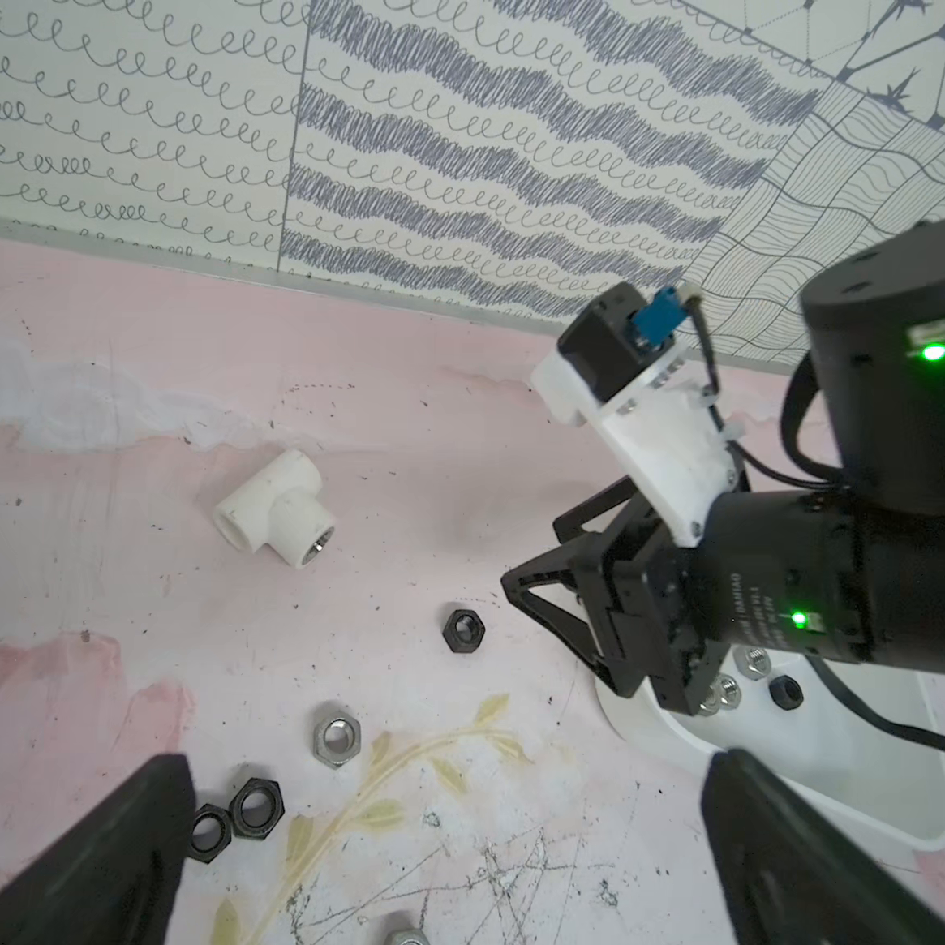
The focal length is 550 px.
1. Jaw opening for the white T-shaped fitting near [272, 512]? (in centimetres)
5.8cm
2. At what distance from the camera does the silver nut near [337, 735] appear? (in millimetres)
296mm
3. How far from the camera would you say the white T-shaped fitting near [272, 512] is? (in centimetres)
32.3cm
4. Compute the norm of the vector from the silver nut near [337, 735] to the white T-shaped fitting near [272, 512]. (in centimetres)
12.3cm
